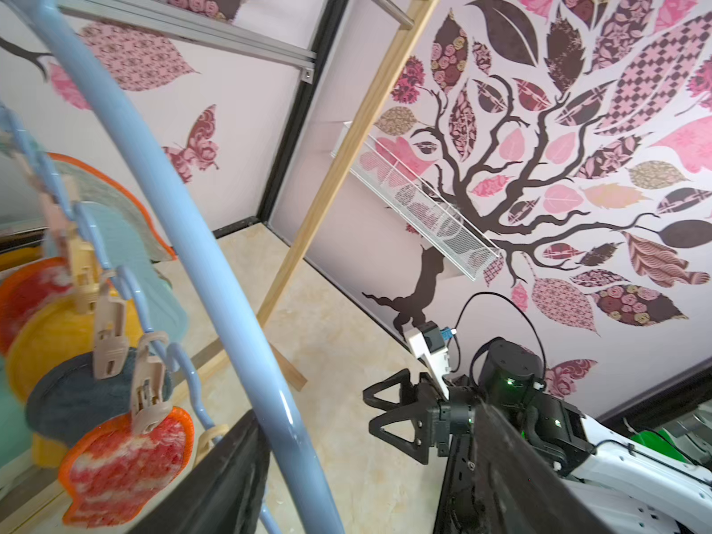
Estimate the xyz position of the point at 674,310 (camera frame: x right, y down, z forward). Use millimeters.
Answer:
(634, 81, 569)

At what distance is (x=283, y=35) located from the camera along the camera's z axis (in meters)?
0.595

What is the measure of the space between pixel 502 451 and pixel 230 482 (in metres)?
0.069

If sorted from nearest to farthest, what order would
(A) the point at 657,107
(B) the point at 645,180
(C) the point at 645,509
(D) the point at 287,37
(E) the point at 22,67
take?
(E) the point at 22,67
(C) the point at 645,509
(A) the point at 657,107
(B) the point at 645,180
(D) the point at 287,37

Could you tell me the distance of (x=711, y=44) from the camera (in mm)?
419

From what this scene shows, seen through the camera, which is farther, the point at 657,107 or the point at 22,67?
the point at 657,107

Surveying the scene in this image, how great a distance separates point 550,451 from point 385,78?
0.479 m

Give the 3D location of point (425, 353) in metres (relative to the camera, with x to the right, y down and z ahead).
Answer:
(0.096, 0.110, 0.408)

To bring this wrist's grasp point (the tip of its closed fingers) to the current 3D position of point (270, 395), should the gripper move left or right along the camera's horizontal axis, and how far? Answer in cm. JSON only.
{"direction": "left", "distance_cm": 2.8}

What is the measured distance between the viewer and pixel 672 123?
470 mm

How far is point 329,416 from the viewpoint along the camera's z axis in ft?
1.919

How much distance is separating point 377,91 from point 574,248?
0.519 metres

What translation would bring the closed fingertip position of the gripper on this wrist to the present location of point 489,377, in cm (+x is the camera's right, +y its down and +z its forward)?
(17.3, 8.8, 29.3)

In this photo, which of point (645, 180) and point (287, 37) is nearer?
point (645, 180)

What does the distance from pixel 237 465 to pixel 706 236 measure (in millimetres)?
792

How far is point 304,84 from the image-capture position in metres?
0.730

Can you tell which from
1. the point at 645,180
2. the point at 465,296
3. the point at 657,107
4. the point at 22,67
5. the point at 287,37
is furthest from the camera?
the point at 465,296

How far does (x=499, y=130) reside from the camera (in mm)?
586

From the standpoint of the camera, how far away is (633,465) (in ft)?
1.173

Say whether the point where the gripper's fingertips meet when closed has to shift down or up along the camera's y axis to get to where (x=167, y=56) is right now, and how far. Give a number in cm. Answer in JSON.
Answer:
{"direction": "up", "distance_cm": 34.7}

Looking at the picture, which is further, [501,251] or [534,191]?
[501,251]

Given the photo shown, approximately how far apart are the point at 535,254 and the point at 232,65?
2.340ft

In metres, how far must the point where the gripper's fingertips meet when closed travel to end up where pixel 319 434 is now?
0.518

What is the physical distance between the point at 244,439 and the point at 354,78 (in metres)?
0.758

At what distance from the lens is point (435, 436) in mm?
372

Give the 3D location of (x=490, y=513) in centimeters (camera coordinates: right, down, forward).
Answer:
(3.7, 6.4, 8.4)

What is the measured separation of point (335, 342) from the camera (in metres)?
0.714
